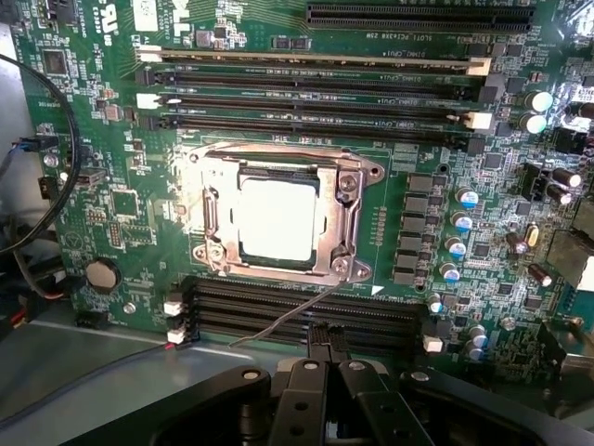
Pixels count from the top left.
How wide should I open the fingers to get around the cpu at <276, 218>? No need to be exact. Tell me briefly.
Maybe 0.04 m.
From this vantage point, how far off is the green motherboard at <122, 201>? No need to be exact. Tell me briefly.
The camera is 0.21 m from the green motherboard at <122, 201>.
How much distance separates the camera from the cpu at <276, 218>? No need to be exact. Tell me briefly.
0.19 m.
